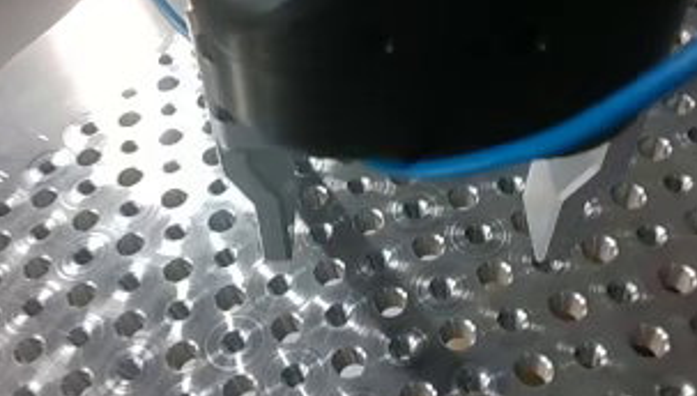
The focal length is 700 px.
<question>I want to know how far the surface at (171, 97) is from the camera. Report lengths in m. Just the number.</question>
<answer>0.253</answer>
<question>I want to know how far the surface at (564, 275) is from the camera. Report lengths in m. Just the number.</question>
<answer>0.181</answer>
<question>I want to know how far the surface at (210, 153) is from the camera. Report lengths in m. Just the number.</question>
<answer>0.232</answer>
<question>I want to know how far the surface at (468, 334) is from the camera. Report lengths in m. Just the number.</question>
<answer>0.176</answer>
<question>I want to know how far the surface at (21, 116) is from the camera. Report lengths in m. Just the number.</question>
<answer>0.260</answer>
